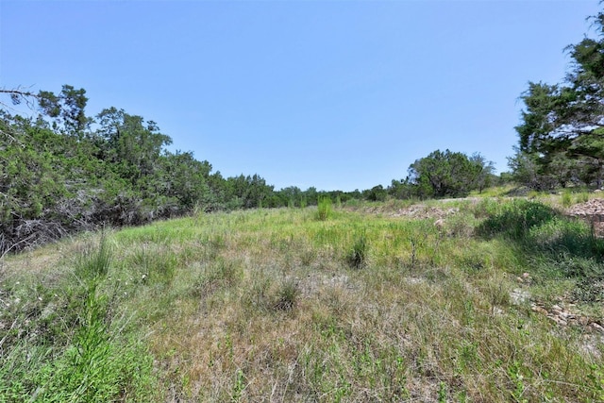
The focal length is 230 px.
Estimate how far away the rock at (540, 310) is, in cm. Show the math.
Edge pixels: (531, 307), (548, 314)
Real span ~ 17.4 cm
Span in pixels = sqrt((548 - 531)**2 + (314 - 307)**2) = 18 px
Depth = focal length * real span / span in pixels = 230 * 17.4 / 18 = 222.3 cm
